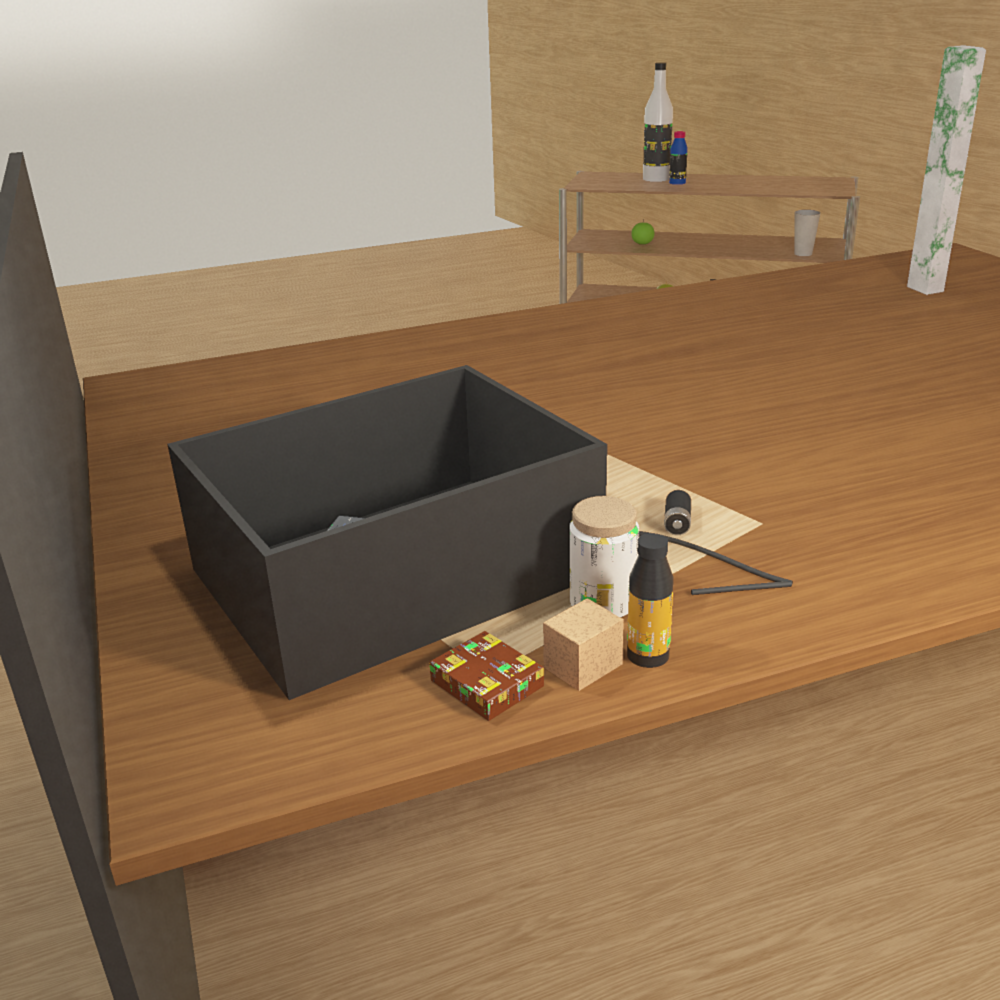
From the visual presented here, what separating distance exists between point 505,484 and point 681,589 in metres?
0.258

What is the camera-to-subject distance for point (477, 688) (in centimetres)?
101.3

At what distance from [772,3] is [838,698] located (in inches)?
109.29

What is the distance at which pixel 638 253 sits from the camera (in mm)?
2874

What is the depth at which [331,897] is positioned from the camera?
1.820m

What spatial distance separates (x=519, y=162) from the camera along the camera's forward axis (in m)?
5.702

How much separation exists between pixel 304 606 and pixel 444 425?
43.6cm

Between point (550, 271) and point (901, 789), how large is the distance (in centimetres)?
354.1

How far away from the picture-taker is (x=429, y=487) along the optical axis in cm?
140.7

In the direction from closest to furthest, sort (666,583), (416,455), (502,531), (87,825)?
1. (87,825)
2. (666,583)
3. (502,531)
4. (416,455)

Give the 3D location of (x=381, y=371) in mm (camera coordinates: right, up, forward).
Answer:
(-208, 225, 1824)

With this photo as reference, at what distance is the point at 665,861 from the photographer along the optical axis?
1.865 m

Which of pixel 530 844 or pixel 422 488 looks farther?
pixel 530 844

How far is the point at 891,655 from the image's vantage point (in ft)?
3.652

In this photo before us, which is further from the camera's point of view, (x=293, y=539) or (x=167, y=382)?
(x=167, y=382)

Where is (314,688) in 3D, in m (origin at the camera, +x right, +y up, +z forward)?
(-0.188, -0.192, 1.058)

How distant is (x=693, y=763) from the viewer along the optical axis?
2.079 meters
